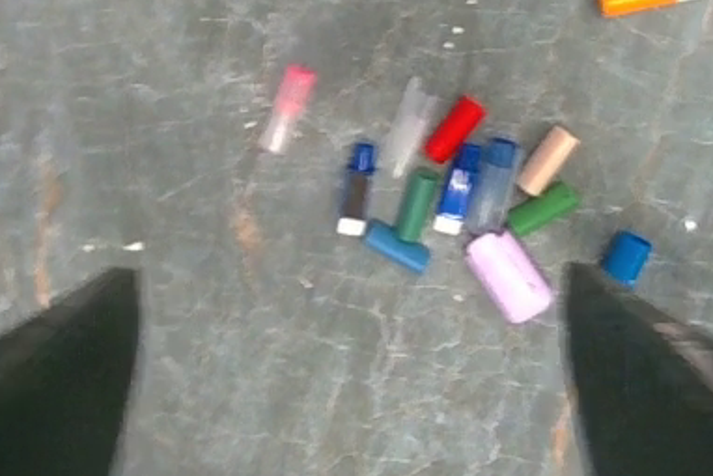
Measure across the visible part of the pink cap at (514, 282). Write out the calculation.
True size ≈ 4.2 cm
Edges: (482, 236), (536, 314)
Apparent size = √((536 − 482)² + (314 − 236)²) = 95 px
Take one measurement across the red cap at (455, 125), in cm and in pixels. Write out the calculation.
True size ≈ 3.0 cm
Edges: (431, 157), (475, 101)
Apparent size = √((475 − 431)² + (157 − 101)²) = 71 px
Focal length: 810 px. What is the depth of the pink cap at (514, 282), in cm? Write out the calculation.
Distance = focal length × true size ÷ apparent size = 810 × 4.2 ÷ 95 = 35.8 cm
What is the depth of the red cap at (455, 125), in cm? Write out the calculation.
Distance = focal length × true size ÷ apparent size = 810 × 3.0 ÷ 71 = 34.2 cm
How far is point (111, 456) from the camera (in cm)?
12.8
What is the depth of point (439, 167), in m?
0.360
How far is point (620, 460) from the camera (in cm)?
11.6
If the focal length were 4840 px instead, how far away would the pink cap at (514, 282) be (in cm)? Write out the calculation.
Distance = focal length × true size ÷ apparent size = 4840 × 4.2 ÷ 95 = 214.0 cm
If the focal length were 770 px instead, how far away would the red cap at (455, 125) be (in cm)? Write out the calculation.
Distance = focal length × true size ÷ apparent size = 770 × 3.0 ÷ 71 = 32.5 cm
